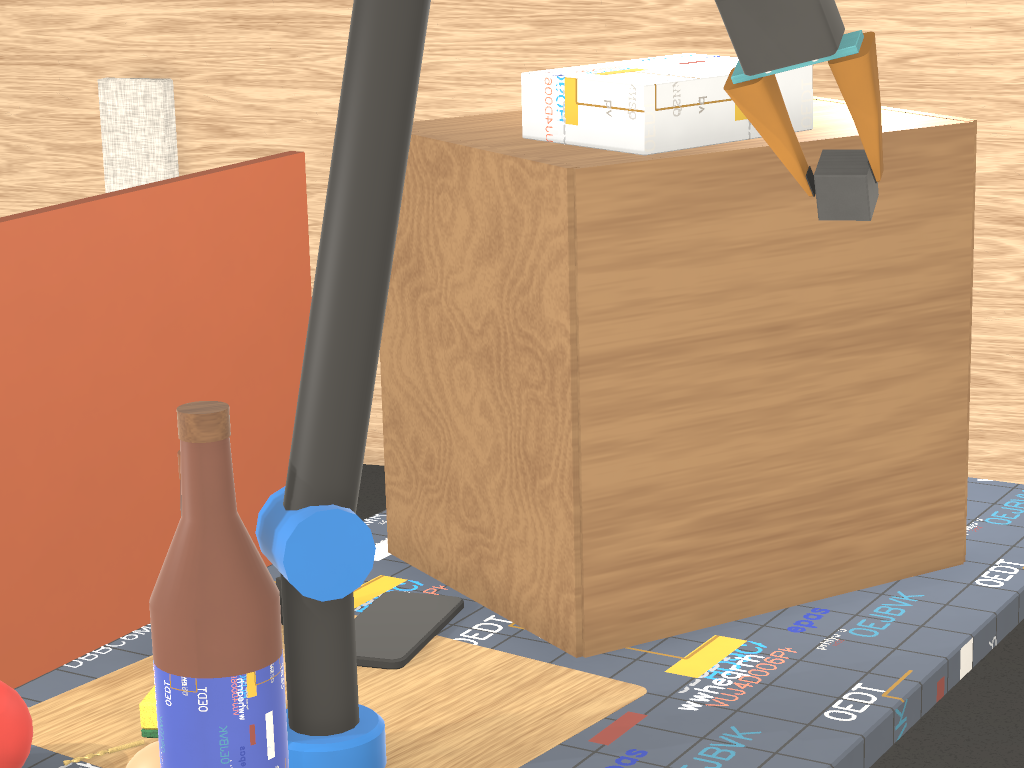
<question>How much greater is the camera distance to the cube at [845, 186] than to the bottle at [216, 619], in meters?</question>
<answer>That's about 0.27 metres.</answer>
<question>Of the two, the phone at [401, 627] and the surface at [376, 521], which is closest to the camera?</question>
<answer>Closer: the phone at [401, 627]</answer>
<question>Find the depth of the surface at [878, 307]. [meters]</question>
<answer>It's roughly 1.78 metres from the lens.</answer>
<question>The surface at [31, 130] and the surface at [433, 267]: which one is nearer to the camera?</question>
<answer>The closer one is the surface at [433, 267].</answer>
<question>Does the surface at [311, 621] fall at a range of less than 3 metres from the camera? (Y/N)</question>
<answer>Y.</answer>
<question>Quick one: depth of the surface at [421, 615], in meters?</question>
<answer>Depth: 1.78 metres.</answer>
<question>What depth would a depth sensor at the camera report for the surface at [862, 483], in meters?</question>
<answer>The depth is 1.81 metres.</answer>
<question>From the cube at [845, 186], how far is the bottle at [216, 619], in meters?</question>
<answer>Estimated: 0.55 metres.</answer>
